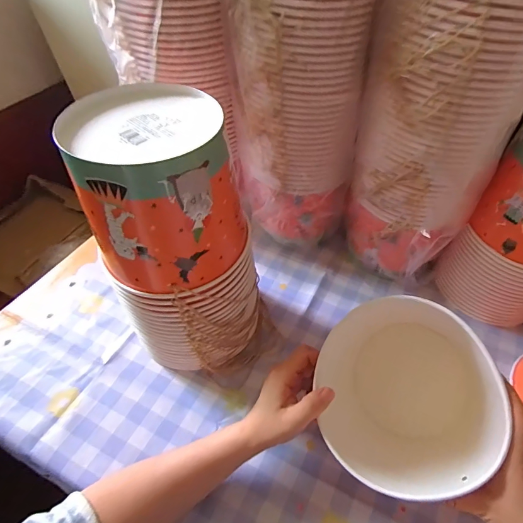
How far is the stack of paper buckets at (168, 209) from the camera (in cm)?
39.6
